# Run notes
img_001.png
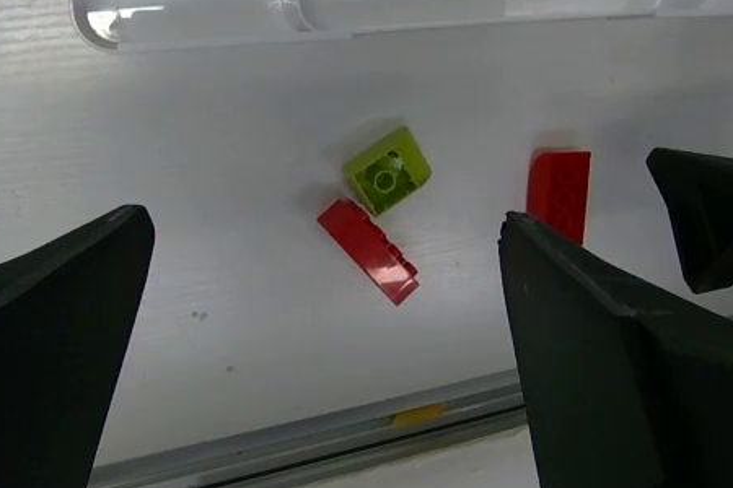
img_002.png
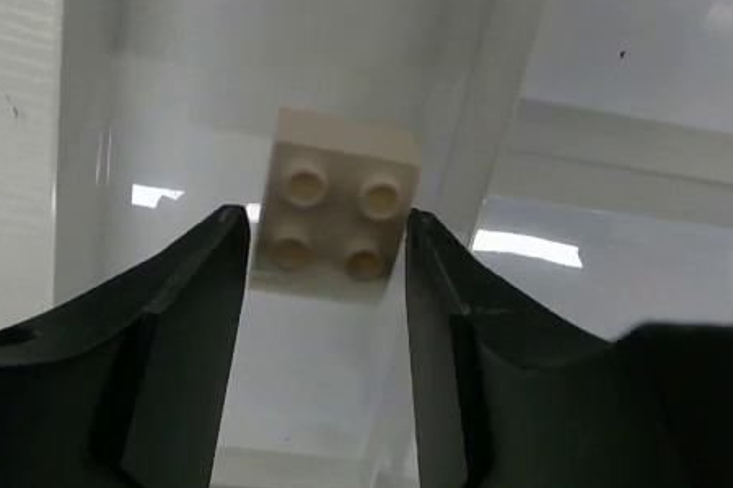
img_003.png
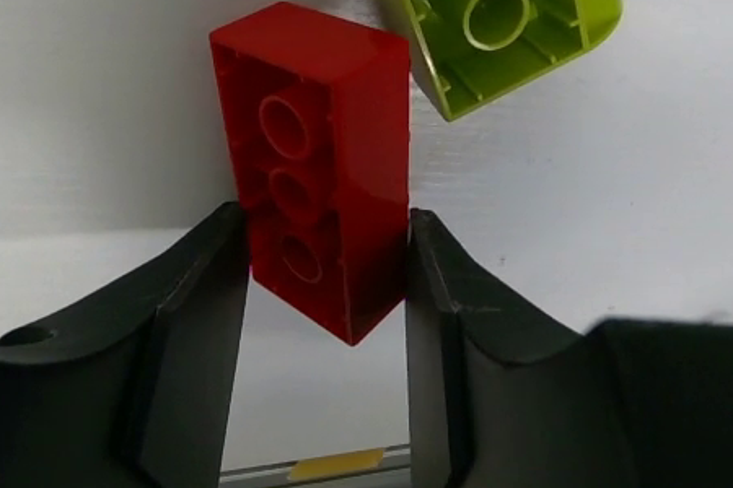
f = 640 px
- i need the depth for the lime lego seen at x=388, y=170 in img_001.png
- Estimated at 0.372 meters.
